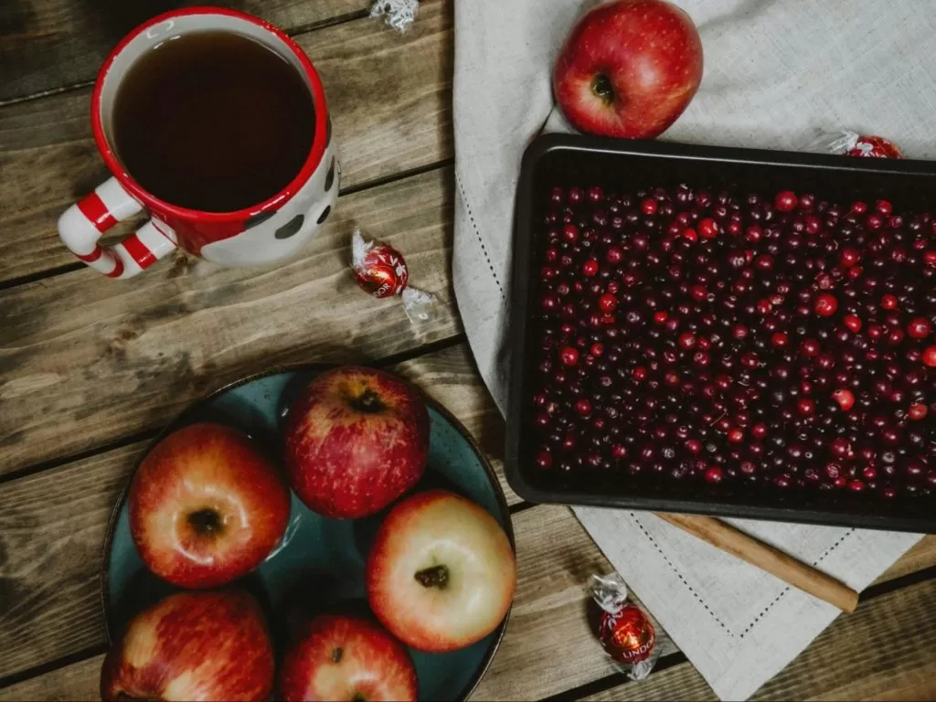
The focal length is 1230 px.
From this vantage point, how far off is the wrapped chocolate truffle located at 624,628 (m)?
0.603m
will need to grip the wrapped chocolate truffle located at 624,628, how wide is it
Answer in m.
0.027m
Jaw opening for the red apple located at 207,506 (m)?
0.074m
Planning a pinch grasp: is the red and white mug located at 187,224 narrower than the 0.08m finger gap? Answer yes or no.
No
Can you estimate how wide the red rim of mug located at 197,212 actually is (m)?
0.094m
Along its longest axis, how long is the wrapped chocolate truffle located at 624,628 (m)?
0.055m
